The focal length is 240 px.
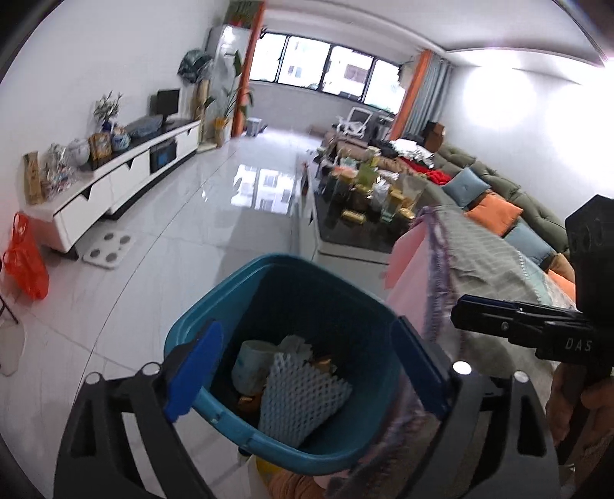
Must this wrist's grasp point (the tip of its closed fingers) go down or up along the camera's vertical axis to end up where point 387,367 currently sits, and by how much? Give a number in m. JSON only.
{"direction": "down", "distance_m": 0.077}

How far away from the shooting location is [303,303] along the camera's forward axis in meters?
0.287

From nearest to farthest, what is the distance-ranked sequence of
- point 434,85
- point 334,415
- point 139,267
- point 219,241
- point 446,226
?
point 334,415 < point 446,226 < point 139,267 < point 219,241 < point 434,85

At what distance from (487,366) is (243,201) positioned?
67.53 inches

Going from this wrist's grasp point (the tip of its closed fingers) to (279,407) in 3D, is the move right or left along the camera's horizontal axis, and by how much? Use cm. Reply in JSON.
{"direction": "left", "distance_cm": 3.2}

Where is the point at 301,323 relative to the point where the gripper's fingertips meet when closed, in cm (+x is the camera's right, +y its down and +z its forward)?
(-0.9, 5.5, 17.2)

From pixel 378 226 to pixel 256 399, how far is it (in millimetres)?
868

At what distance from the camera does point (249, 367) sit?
0.266 meters

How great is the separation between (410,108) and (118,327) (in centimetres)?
399.2

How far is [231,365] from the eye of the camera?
0.283 meters

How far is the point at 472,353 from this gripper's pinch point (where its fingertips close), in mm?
138

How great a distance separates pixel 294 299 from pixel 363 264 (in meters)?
0.595

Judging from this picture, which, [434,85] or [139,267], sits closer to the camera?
[139,267]

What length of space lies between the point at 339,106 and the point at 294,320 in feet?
15.021

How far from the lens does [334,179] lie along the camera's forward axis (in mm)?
1088

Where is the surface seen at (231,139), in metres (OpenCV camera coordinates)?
(-1.082, -1.628, 2.927)

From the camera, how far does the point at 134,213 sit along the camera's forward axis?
124.5cm

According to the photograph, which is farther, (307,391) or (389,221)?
(389,221)

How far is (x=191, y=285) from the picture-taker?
980 millimetres

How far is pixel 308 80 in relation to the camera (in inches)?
143.30

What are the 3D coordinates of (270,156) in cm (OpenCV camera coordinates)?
(-45.1, -117.5, 261.4)

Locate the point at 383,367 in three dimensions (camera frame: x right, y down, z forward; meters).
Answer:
(0.077, 0.114, 0.214)

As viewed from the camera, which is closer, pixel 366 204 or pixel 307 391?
pixel 307 391

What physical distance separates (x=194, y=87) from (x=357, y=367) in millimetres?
3180

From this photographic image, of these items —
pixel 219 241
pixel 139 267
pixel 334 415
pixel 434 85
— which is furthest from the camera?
pixel 434 85

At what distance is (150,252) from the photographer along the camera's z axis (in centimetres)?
104.8

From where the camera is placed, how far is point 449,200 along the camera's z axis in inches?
70.60
